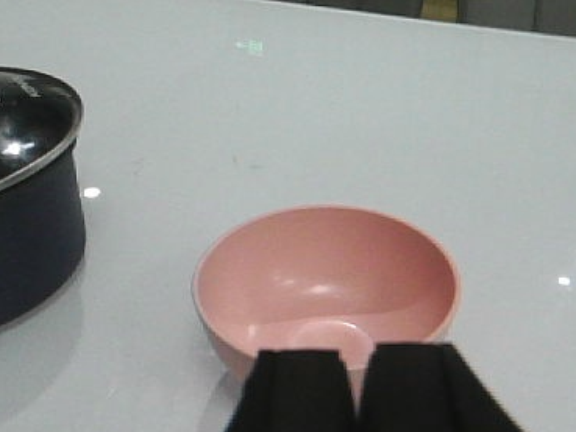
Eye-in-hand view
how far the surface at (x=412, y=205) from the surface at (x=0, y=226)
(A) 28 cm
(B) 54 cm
A
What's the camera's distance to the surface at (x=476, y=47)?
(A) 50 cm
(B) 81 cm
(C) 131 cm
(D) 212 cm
B
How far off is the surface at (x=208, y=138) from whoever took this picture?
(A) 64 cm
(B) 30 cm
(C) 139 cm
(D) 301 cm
A
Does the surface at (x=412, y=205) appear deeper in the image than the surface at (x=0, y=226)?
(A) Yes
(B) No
A
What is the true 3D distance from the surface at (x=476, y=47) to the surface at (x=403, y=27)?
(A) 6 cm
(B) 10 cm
B
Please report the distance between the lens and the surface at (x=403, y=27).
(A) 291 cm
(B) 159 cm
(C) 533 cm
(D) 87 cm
D
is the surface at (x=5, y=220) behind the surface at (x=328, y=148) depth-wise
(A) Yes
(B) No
B
